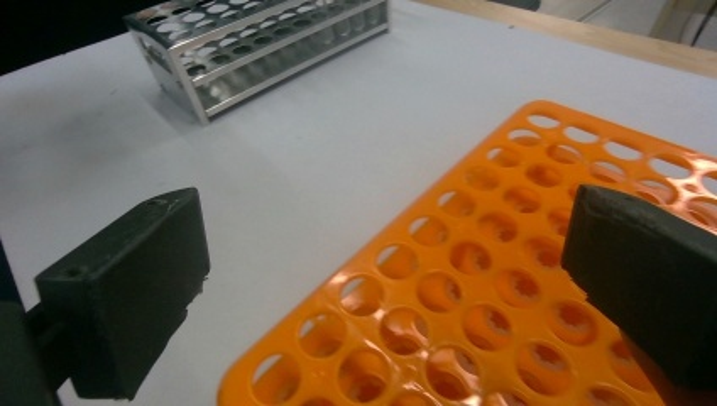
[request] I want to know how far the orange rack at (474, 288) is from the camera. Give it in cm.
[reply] 15 centimetres
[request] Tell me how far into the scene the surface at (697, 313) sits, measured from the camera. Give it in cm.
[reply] 6 centimetres
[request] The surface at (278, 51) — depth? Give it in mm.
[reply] 347 millimetres
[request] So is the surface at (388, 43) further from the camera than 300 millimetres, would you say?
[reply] yes
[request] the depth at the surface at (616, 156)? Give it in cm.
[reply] 20 centimetres
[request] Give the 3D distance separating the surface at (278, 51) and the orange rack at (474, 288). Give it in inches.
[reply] 12 inches
